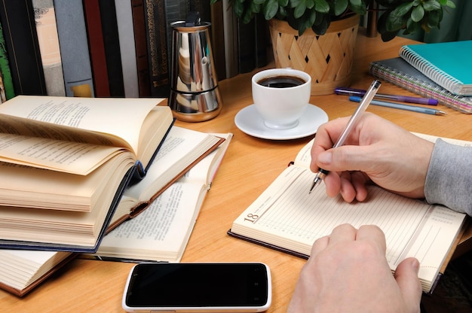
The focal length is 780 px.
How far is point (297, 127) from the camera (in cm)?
98.0
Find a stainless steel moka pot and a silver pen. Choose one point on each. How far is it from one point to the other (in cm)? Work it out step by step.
Stainless steel moka pot: pixel (193, 72), depth ~ 99.1 cm
Silver pen: pixel (350, 127), depth ~ 85.0 cm
Gap across the image ~ 19.3 cm
Depth gap = 99.1 - 85.0 = 14.1 cm
Total distance = sqrt(gap across the image**2 + depth gap**2) = sqrt(19.3**2 + 14.1**2) = 23.9 cm
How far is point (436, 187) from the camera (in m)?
0.807
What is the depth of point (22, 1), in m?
0.898
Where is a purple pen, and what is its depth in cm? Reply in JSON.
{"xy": [385, 96], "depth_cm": 106.7}
